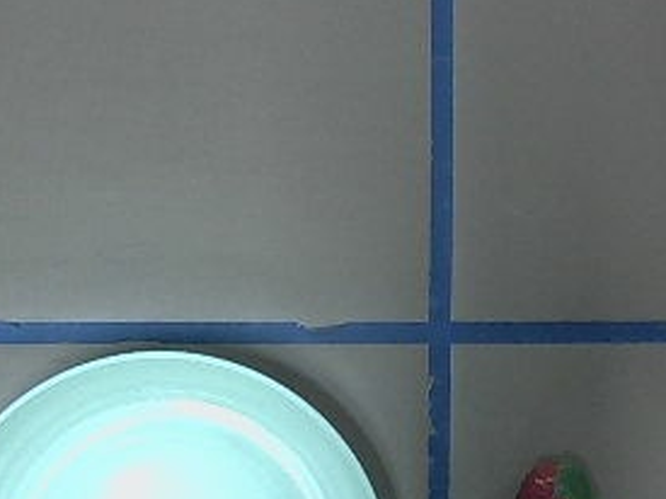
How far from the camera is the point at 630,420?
1.648 feet

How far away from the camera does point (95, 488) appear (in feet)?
1.625

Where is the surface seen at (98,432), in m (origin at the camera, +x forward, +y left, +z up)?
(0.494, 0.103, -0.080)

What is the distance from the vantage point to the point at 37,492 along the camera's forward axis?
0.493 m

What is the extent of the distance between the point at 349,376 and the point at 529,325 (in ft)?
0.274

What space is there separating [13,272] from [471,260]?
0.664 feet

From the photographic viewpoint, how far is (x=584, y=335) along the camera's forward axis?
504mm

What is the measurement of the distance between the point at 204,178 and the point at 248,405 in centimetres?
10.2

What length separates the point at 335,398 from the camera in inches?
19.84

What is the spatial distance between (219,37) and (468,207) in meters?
0.132

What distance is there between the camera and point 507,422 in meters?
0.503

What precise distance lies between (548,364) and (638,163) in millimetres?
98

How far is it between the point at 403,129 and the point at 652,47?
0.381 feet

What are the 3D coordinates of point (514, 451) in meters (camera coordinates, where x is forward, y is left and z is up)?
(0.502, -0.082, -0.091)

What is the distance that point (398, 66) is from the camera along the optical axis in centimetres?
50.9

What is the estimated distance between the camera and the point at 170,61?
510 mm

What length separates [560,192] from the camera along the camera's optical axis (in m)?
0.506

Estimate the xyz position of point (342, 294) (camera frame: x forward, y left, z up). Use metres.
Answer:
(0.506, -0.004, -0.020)
